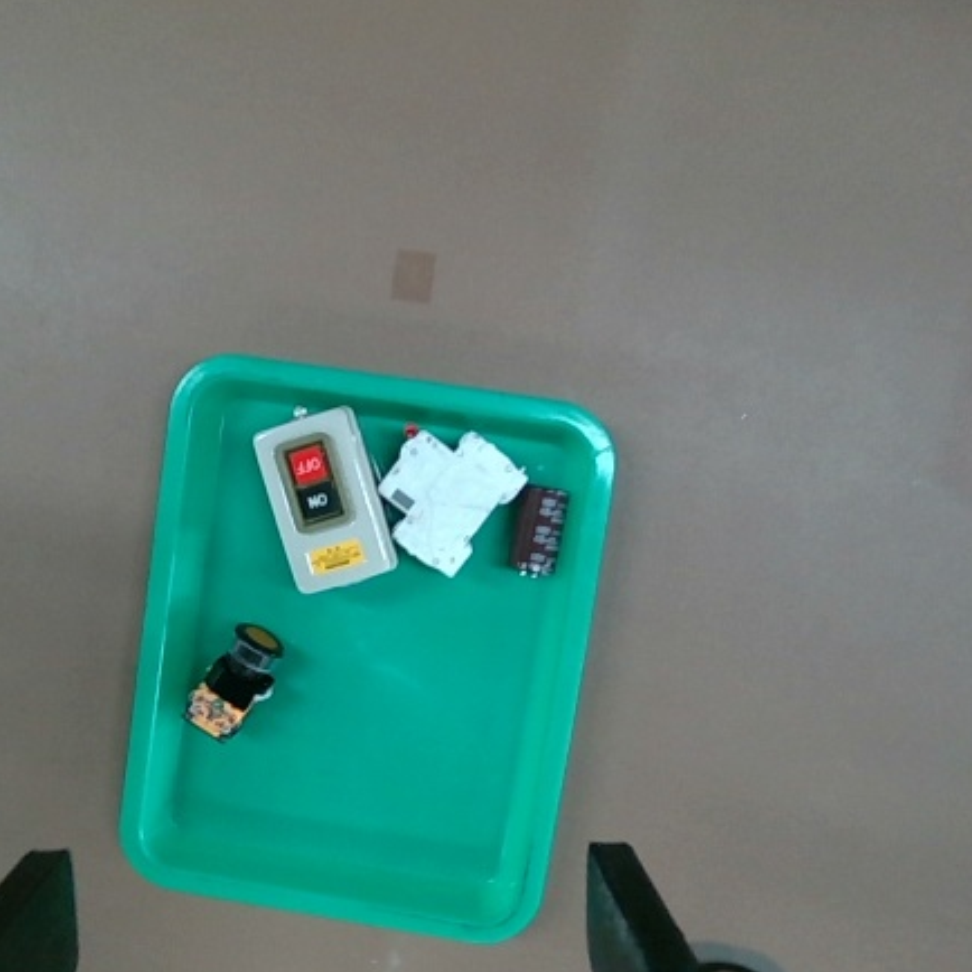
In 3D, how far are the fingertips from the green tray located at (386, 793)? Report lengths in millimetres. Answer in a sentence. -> I'd put it at 400 mm.
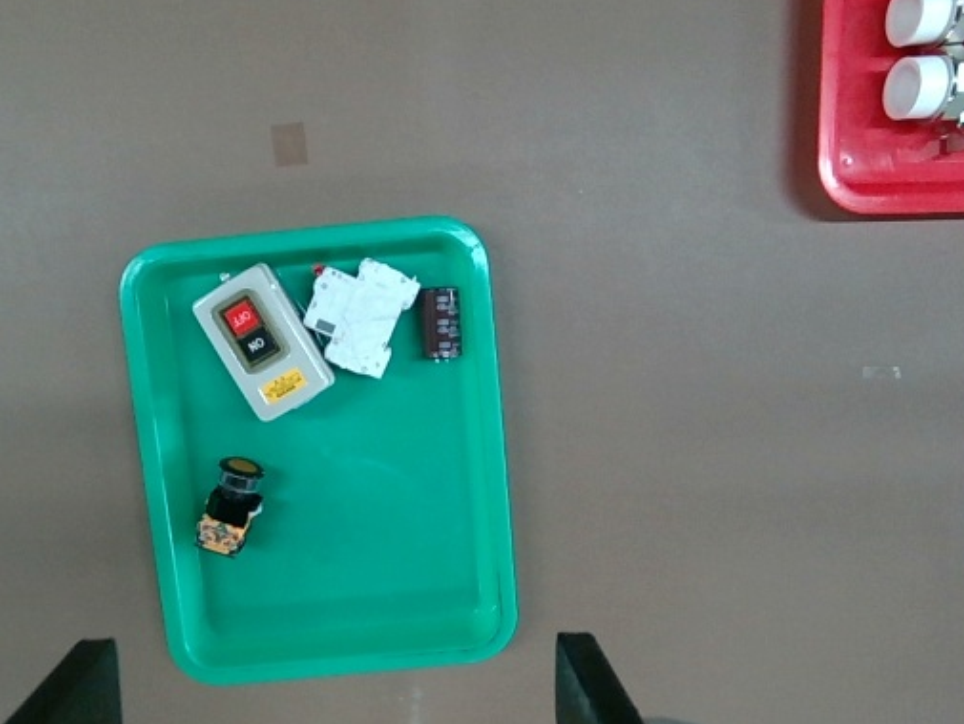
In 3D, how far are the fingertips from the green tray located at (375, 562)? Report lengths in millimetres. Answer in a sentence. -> I'd put it at 417 mm.
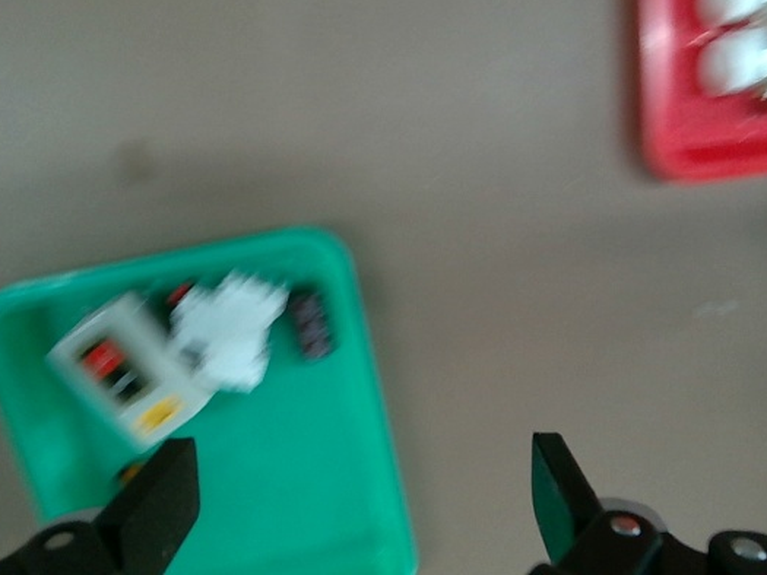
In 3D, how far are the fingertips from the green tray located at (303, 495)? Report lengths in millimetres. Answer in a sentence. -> I'd put it at 354 mm.
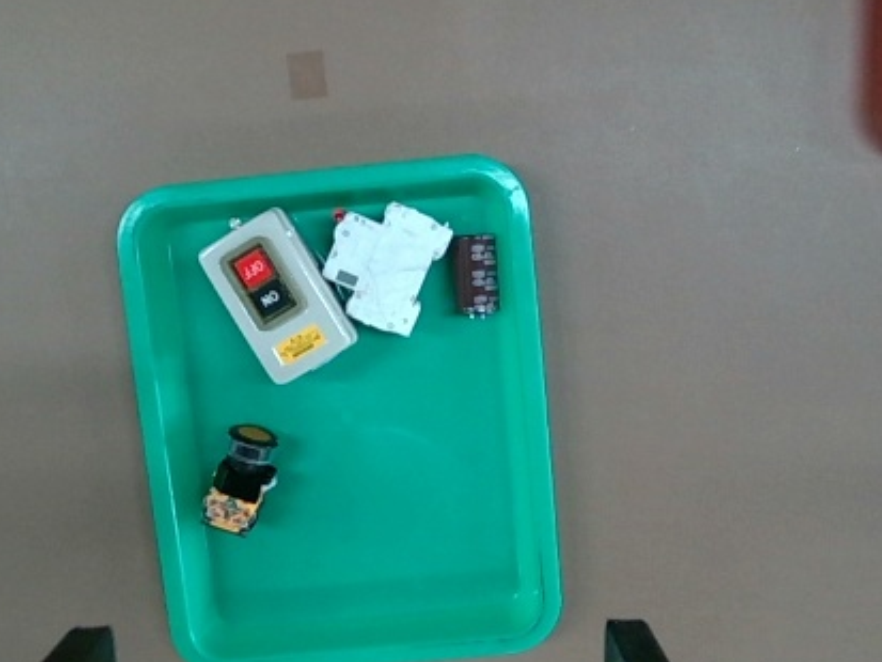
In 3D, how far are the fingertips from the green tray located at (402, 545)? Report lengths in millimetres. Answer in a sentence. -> I'd put it at 418 mm.
